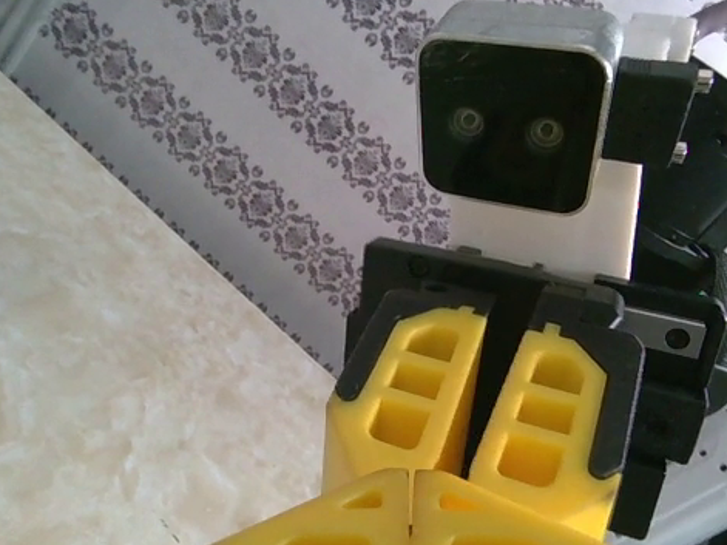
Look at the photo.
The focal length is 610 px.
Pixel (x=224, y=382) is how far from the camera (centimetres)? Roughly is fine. About 60 centimetres
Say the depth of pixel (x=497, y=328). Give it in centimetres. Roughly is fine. About 16 centimetres
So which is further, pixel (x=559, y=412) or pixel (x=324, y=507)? Pixel (x=559, y=412)
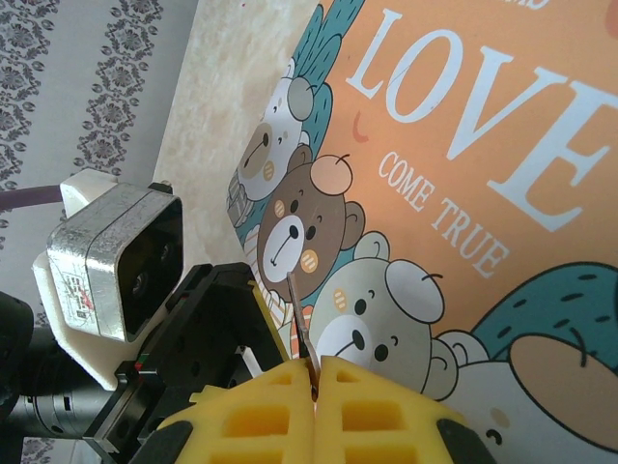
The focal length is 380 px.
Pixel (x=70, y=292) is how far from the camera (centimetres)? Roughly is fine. About 12 centimetres
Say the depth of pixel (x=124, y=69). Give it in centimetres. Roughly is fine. About 61 centimetres
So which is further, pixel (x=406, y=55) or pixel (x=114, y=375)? Pixel (x=114, y=375)
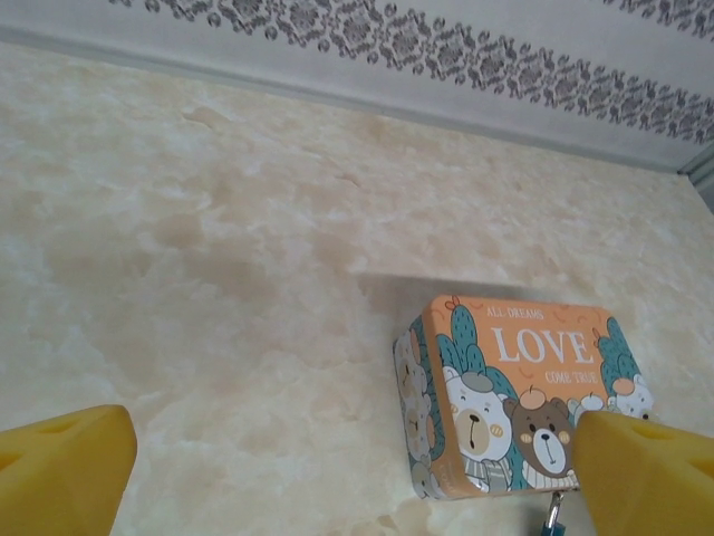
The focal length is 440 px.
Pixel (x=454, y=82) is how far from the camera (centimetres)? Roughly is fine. About 56 centimetres
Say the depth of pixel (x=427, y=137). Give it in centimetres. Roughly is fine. About 53 centimetres
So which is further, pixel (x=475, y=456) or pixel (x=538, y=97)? Pixel (x=538, y=97)
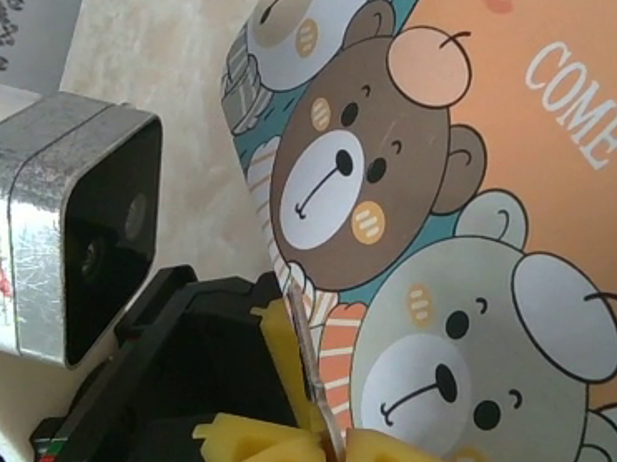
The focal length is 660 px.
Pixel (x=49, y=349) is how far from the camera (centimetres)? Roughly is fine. About 12 centimetres
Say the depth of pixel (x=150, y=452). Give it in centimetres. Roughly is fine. About 14 centimetres
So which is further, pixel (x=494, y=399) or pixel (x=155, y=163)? Pixel (x=155, y=163)
